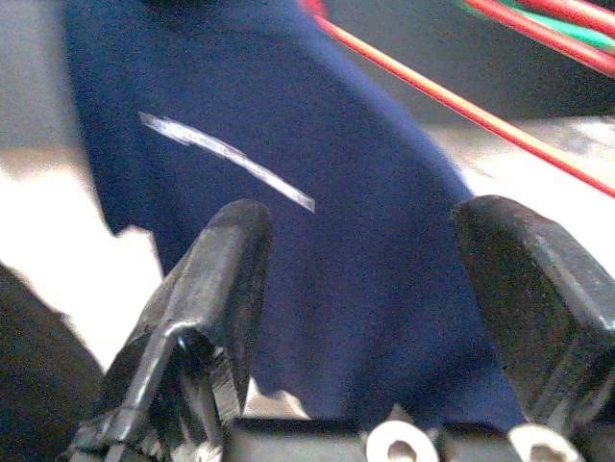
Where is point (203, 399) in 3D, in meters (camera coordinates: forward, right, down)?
(0.062, -0.017, 0.027)

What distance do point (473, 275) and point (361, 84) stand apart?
11.0 cm

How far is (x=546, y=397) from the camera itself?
0.220 feet

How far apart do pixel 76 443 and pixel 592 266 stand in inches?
3.32

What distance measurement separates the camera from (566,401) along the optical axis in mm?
63

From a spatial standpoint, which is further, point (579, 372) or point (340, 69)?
point (340, 69)

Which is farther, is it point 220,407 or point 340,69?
point 340,69

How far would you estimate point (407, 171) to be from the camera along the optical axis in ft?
0.543

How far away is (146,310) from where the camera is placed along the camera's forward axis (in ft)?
0.209

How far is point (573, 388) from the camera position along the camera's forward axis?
2.44 inches

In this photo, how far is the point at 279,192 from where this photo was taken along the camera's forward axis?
27.0cm

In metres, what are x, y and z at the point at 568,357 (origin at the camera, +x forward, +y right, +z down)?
(0.062, 0.041, 0.021)

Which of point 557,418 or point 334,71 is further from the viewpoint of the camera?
point 334,71

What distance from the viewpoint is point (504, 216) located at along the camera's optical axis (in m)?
0.081

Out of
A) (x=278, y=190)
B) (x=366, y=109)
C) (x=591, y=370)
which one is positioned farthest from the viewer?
(x=278, y=190)

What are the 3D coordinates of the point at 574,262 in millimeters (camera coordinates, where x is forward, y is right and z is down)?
(65, 44, 6)

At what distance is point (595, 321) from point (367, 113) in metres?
0.131

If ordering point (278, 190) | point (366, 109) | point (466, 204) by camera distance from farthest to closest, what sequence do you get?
point (278, 190) → point (366, 109) → point (466, 204)

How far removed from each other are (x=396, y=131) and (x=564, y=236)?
0.329ft

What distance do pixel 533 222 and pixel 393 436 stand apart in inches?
1.87

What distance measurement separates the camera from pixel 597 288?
61 mm

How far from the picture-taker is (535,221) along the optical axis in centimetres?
7.6

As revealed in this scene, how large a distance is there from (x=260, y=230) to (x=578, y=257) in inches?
2.27
